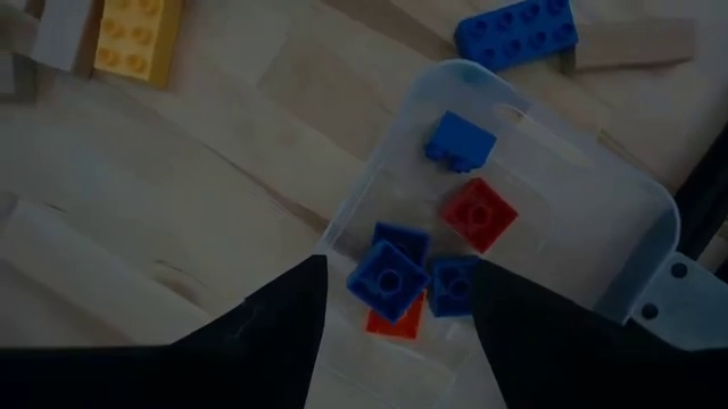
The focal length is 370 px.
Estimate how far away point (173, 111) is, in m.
0.230
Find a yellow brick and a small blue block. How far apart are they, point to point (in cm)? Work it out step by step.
Yellow brick: at (140, 22), depth ≈ 20.7 cm
Small blue block: at (461, 143), depth ≈ 20.1 cm
Offset in the image plane ≈ 19.3 cm
Depth offset = 20.7 - 20.1 = 0.6 cm
Straight-line distance = sqrt(offset in the image plane^2 + depth offset^2) = sqrt(19.3^2 + 0.6^2) = 19.3 cm
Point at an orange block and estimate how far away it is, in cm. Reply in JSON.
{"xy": [405, 330], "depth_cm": 22.0}
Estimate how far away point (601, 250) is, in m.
0.245
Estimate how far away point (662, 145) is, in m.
0.241
